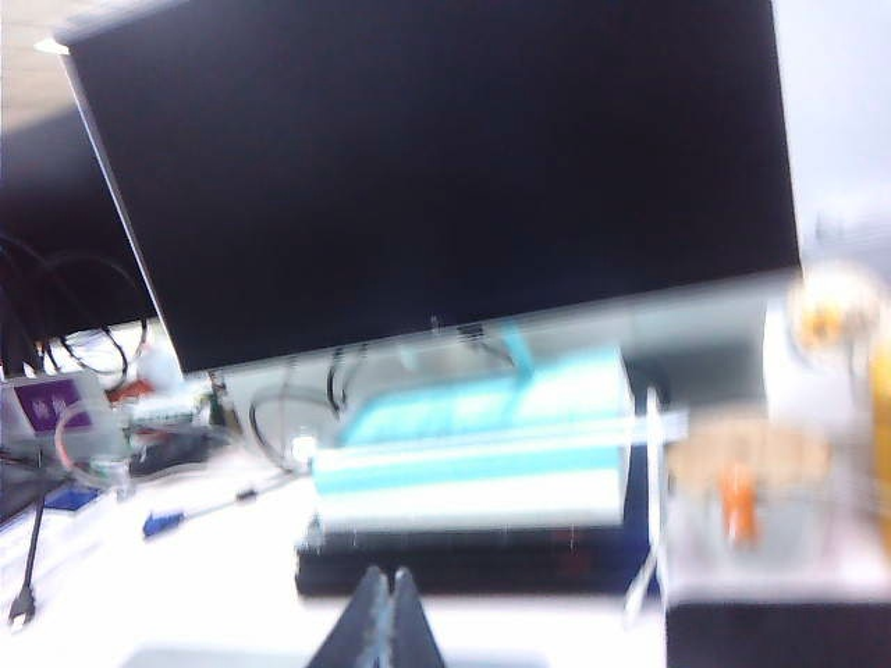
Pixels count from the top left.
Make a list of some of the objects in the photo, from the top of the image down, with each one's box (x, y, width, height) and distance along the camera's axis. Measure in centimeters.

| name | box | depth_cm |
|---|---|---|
| black monitor | [60, 0, 738, 370] | 50.8 |
| black monitor | [0, 97, 153, 241] | 90.1 |
| orange plastic object | [798, 303, 46, 46] | 44.2 |
| white and purple box | [0, 372, 127, 89] | 90.7 |
| orange plastic object | [107, 380, 48, 24] | 96.9 |
| white cable | [54, 399, 63, 89] | 88.7 |
| orange plastic object | [720, 463, 37, 83] | 38.3 |
| white cable | [622, 544, 38, 85] | 42.1 |
| black flat box | [665, 601, 226, 67] | 38.3 |

